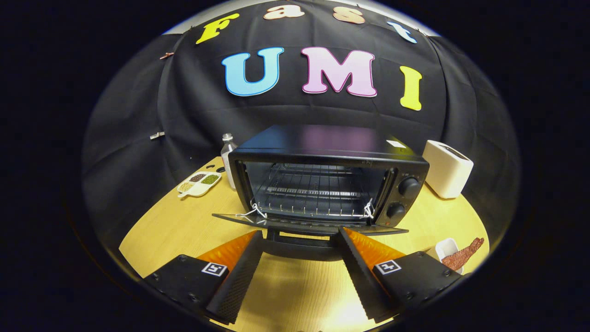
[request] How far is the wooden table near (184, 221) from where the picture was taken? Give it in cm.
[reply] 31.4cm
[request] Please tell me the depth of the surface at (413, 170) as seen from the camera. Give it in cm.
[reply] 19.2cm
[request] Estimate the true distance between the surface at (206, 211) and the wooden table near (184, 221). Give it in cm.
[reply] 8.3cm
